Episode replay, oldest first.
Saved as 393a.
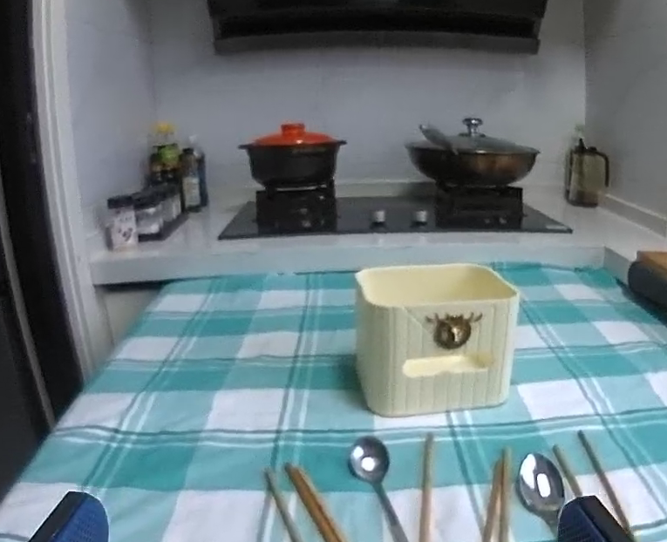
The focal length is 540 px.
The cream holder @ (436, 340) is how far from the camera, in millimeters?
509 mm
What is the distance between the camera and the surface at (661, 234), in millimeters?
1063 mm
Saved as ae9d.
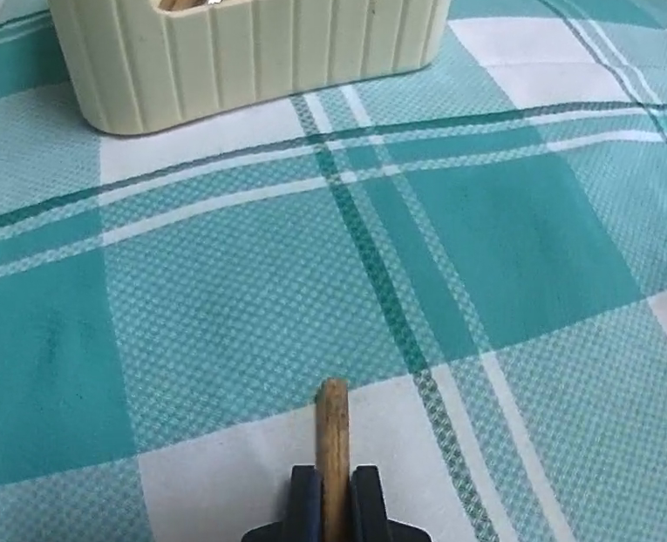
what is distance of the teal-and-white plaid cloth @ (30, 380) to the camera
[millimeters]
130 mm
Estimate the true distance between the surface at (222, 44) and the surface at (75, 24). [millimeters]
51 mm
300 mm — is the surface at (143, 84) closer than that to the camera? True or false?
true
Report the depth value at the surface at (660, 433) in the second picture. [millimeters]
133 mm
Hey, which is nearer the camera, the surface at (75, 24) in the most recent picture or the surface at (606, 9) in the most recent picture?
the surface at (75, 24) in the most recent picture
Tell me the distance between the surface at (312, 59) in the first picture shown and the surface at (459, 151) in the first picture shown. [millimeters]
558 mm
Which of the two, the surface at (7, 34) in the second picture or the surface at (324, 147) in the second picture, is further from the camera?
the surface at (7, 34) in the second picture
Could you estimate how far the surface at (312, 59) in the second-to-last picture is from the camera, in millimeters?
1408 mm
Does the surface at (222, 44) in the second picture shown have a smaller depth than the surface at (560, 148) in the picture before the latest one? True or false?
true
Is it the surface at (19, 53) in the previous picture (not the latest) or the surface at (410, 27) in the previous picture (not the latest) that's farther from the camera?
the surface at (410, 27) in the previous picture (not the latest)
